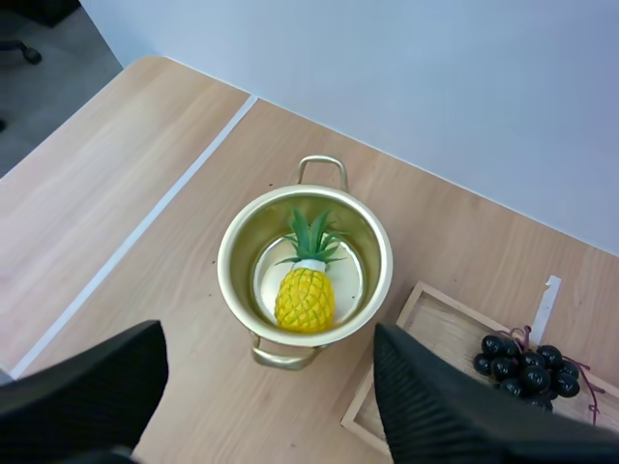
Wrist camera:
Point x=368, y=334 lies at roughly 15in from the camera.
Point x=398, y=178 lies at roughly 19in from the camera.
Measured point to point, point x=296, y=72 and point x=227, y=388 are 15in apart.
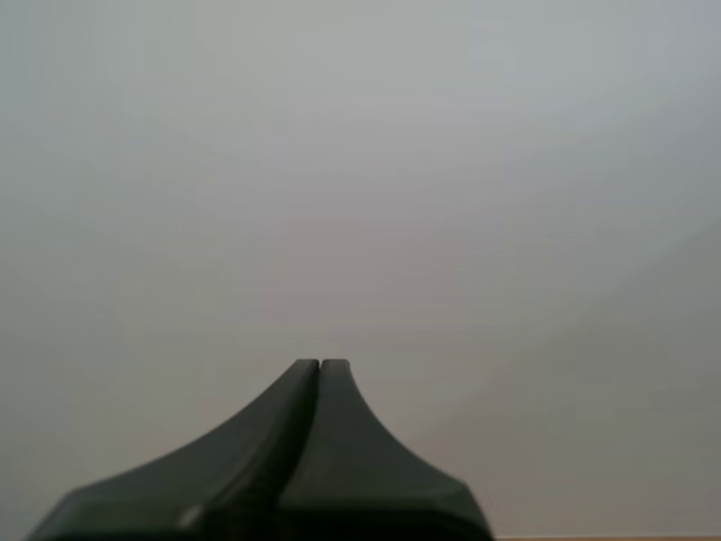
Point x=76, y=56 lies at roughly 17in from the camera.
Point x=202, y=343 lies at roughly 18in from the camera.
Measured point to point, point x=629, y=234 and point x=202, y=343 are 18in apart.
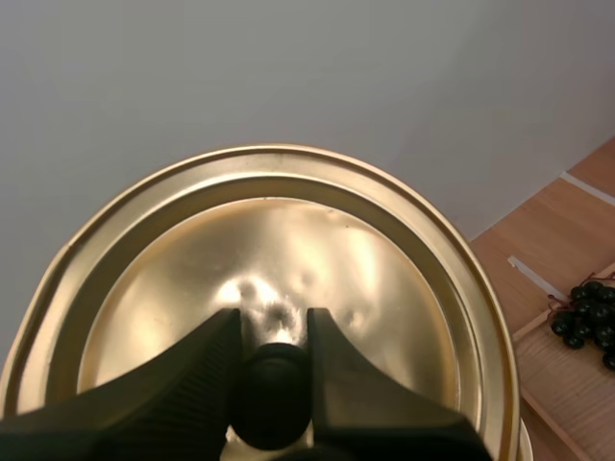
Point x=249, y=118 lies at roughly 11in from the camera.
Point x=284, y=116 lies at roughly 12in from the camera.
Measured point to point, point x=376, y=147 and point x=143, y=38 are 9in apart.
